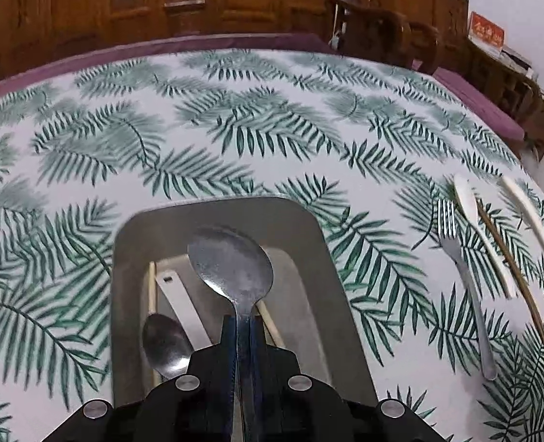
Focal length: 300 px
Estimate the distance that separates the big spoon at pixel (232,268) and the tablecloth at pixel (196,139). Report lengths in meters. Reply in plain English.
Straight-line distance, the big spoon at pixel (232,268) to the tablecloth at pixel (196,139): 0.214 m.
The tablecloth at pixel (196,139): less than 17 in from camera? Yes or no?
Yes
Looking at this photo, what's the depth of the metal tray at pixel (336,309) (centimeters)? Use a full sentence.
Seen from the camera, the metal tray at pixel (336,309) lies at a depth of 16.2 cm.
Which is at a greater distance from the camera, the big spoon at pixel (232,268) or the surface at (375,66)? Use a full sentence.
Depth comparison of the big spoon at pixel (232,268) and the surface at (375,66): the farther is the surface at (375,66).
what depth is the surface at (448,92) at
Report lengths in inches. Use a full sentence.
From the lens, the surface at (448,92) is about 23.4 in away.
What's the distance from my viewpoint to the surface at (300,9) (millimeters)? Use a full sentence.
The z-distance from the camera to the surface at (300,9) is 1010 mm.
